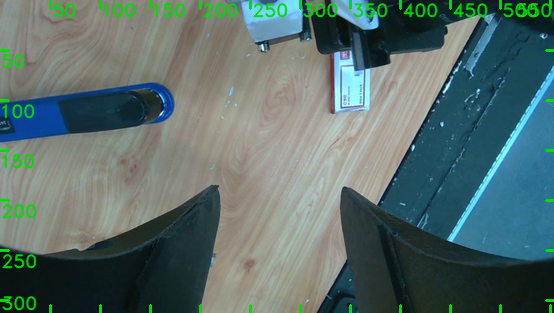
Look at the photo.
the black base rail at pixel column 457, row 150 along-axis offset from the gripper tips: 0.14m
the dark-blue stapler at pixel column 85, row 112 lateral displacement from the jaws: left by 0.14m
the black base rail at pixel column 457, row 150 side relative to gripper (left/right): right
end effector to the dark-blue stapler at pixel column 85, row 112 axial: 0.08m
